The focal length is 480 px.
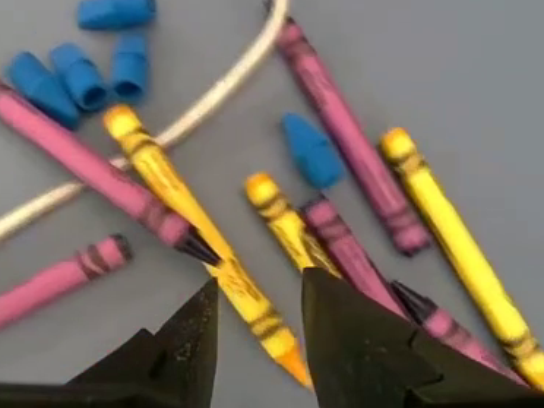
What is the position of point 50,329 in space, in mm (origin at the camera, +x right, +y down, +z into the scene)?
(-59, 34, 119)

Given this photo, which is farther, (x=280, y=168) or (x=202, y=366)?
(x=280, y=168)

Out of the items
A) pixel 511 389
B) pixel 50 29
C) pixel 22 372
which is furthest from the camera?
pixel 50 29

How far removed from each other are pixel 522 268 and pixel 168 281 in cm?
10.8

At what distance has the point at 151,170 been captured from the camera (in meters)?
0.12

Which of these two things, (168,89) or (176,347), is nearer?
(176,347)

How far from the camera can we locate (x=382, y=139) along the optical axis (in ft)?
0.49

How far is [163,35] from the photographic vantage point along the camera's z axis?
0.15 meters

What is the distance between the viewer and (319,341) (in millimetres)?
91

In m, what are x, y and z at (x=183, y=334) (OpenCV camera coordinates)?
(-0.014, 0.020, 0.071)

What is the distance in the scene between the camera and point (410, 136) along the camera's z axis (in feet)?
0.52

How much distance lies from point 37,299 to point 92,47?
0.08 metres

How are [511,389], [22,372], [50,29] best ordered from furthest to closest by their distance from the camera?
[50,29] > [22,372] > [511,389]

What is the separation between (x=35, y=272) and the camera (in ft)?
0.40

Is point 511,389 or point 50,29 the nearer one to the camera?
point 511,389

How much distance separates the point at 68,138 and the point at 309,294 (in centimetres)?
7.6

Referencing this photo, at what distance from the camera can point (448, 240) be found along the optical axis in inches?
5.76

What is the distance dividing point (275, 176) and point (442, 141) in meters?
0.06

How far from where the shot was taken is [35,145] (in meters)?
0.13

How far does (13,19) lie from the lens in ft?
0.45

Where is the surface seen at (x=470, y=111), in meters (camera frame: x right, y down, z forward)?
(0.064, -0.030, 0.165)

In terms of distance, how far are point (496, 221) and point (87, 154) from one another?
0.12m

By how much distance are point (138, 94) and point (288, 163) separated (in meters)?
0.05
